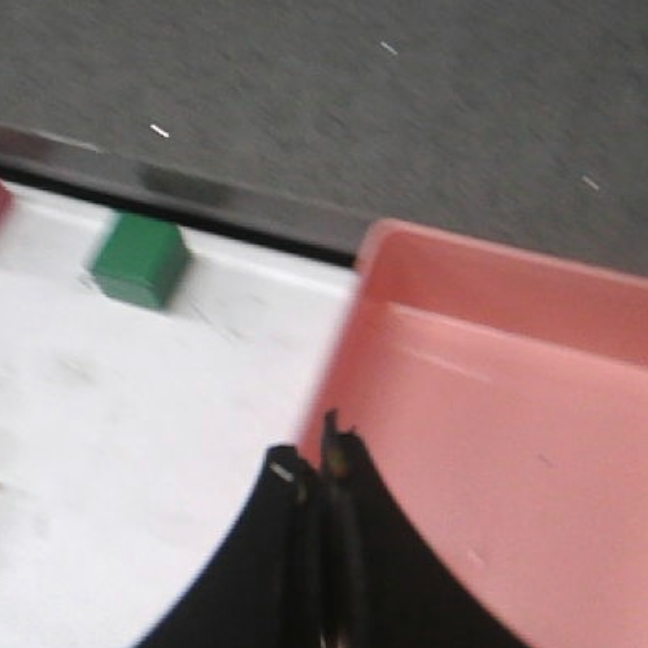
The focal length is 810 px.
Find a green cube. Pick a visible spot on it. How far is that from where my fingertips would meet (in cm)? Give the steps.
Where the fingertips would meet: pixel (323, 505), depth ≈ 11.7 cm
Green cube: pixel (139, 263), depth ≈ 53.4 cm
Ahead = object depth − fingertip depth = 53.4 − 11.7 = 41.7 cm
Right of the fingertips ≈ -11.0 cm
Down from the fingertips ≈ -4.4 cm
Straight-line distance = √(ahead² + right² + down²) = √(41.7² + (-11.0)² + (-4.4)²) = 43.4 cm
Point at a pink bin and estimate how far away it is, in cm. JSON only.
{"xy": [574, 425], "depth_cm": 51.5}
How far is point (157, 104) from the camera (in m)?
0.534
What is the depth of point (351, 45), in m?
0.547
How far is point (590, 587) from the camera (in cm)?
47.5
